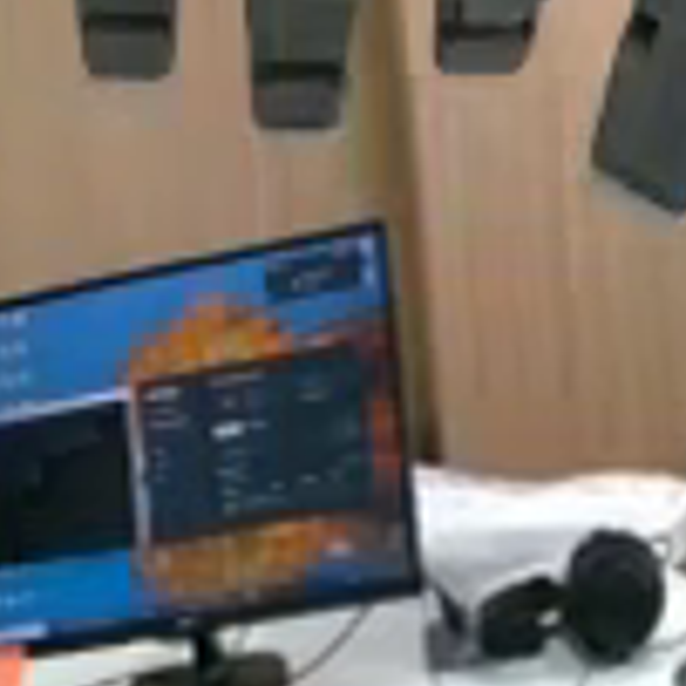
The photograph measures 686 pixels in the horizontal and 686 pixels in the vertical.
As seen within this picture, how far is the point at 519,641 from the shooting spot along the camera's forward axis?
3.501ft

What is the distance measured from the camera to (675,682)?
0.88m

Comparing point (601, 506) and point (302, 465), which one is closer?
point (302, 465)

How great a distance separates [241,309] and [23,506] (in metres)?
0.32

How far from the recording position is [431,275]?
263.4 centimetres

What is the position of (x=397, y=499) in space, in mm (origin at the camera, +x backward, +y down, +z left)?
(-1060, 134, -59)

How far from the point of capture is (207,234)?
2756 mm

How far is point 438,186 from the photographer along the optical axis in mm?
2630

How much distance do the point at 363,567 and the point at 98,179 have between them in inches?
74.34

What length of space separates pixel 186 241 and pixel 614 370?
49.85 inches

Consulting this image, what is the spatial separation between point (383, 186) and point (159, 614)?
188.8 centimetres

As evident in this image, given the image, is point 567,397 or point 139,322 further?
point 567,397

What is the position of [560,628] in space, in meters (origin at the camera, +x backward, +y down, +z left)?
(-1.090, 0.248, -0.247)

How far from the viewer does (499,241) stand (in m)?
2.66

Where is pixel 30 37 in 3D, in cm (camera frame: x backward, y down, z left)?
(-265.7, -67.1, 91.0)

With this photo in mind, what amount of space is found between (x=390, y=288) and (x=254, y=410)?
188 mm

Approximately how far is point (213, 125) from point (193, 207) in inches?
7.48

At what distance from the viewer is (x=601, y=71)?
270.7 cm

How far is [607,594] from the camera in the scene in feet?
3.41

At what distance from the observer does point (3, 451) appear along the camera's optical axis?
1084 millimetres

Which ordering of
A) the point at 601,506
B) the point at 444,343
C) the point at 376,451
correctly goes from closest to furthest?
the point at 376,451, the point at 601,506, the point at 444,343

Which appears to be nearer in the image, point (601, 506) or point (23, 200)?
point (601, 506)

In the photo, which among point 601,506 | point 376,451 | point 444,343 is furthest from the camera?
point 444,343
